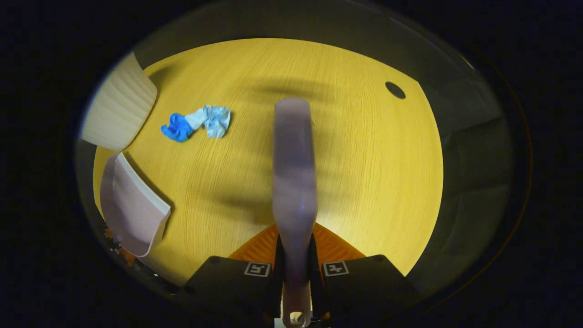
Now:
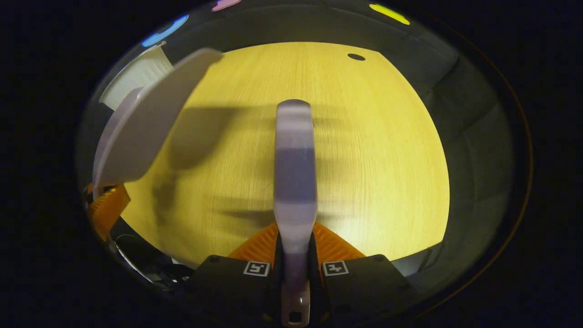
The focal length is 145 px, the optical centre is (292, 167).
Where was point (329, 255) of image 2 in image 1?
on the gripper
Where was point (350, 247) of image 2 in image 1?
on the gripper
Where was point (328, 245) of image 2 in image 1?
on the gripper
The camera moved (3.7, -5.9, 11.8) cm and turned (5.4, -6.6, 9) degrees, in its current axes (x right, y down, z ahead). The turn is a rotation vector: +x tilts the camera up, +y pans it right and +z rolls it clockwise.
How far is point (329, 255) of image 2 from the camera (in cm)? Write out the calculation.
In image 1: it moves with the camera, so can't triangulate
Depth ≈ 8.2 cm
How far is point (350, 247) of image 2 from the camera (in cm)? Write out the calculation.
In image 1: it moves with the camera, so can't triangulate
Depth ≈ 8.9 cm
